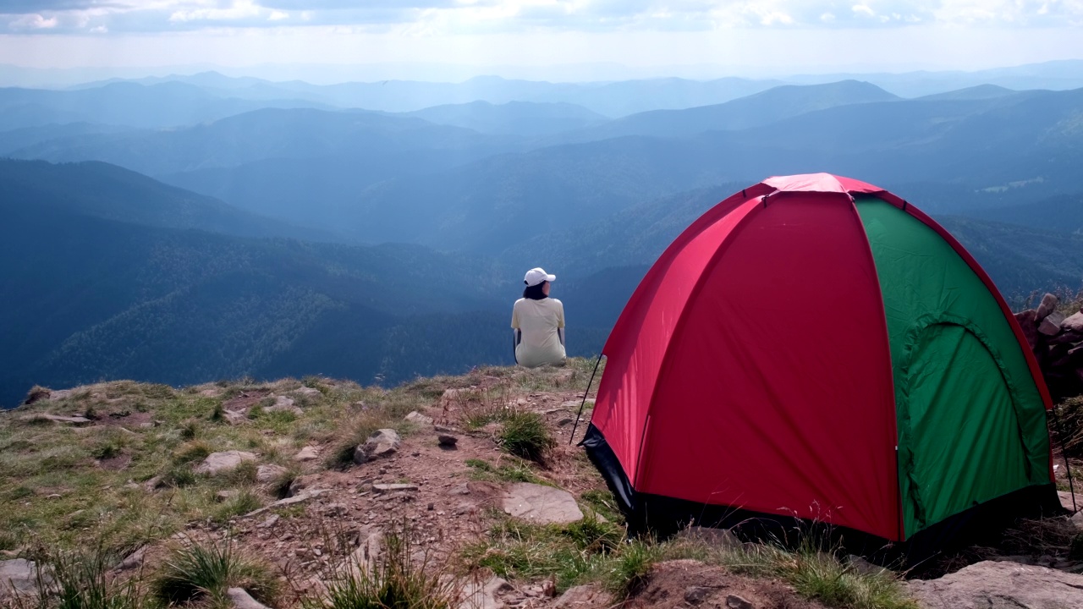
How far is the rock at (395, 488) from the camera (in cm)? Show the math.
Opposite edges: (371, 488), (418, 487)
Physical size ≈ 39.2 cm
Apparent size = √((418 − 371)² + (488 − 487)²) = 47 px
Focal length ≈ 680 px
Depth = focal length × physical size / apparent size = 680 × 39.2 / 47 = 567.1 cm
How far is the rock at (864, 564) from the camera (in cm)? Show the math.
Opposite edges: (848, 555), (884, 572)
Physical size ≈ 25.0 cm
Apparent size = √((884 − 848)² + (572 − 555)²) = 40 px
Depth = focal length × physical size / apparent size = 680 × 25.0 / 40 = 425.0 cm
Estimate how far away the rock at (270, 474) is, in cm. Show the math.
Opposite edges: (256, 473), (287, 471)
Physical size ≈ 30.7 cm
Apparent size = √((287 − 256)² + (473 − 471)²) = 31 px
Depth = focal length × physical size / apparent size = 680 × 30.7 / 31 = 673.4 cm
